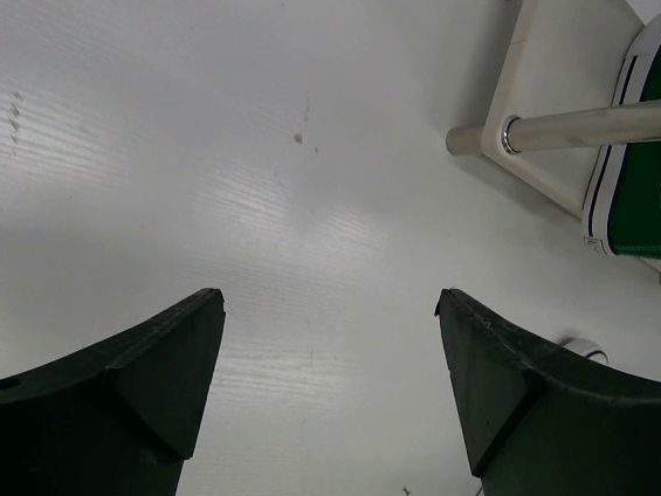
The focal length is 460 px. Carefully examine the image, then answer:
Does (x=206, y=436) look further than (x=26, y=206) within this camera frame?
Yes

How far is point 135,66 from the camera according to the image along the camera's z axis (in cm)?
27.4

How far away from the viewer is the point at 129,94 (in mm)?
274

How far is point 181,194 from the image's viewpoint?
296 mm

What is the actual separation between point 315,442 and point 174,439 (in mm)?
283

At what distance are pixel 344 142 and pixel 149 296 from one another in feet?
0.585

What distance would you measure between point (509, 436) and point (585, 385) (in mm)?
23

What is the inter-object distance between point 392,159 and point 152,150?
0.186 m

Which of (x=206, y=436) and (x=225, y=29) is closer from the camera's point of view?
(x=225, y=29)

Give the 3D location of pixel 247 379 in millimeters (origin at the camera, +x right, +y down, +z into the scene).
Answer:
(-60, 95, 333)

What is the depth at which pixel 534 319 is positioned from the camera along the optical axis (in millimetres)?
496

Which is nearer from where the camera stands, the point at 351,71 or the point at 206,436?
the point at 206,436

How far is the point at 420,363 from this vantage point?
1.368 feet

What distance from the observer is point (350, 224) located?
36.3 centimetres

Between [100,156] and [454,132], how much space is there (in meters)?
0.279

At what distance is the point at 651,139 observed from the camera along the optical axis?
0.268 meters

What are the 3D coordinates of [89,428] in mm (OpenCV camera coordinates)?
(-39, 29, 75)

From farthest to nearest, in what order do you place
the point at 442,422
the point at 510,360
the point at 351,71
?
the point at 442,422
the point at 351,71
the point at 510,360

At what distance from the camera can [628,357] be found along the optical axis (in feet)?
2.017

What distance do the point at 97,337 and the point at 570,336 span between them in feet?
1.646

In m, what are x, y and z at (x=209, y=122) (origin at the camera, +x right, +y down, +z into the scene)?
(-0.078, -0.082, 0.300)

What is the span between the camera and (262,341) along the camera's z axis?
33.6 centimetres

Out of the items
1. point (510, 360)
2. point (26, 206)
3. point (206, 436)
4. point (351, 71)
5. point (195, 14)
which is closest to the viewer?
point (510, 360)
